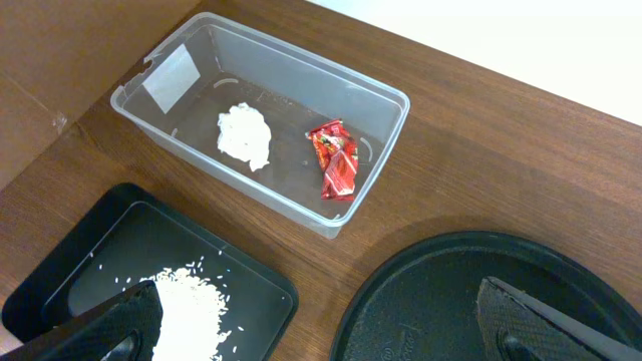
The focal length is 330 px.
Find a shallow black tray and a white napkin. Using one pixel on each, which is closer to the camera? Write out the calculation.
Shallow black tray: at (90, 241), depth ≈ 38.9 cm
White napkin: at (246, 135), depth ≈ 43.2 cm
Compare the depths: 38.9 < 43.2
Closer: shallow black tray
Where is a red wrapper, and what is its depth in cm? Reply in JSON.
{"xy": [336, 159], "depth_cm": 41.7}
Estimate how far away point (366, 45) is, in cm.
55.3
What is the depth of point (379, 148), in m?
0.455
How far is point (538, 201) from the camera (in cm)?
43.0
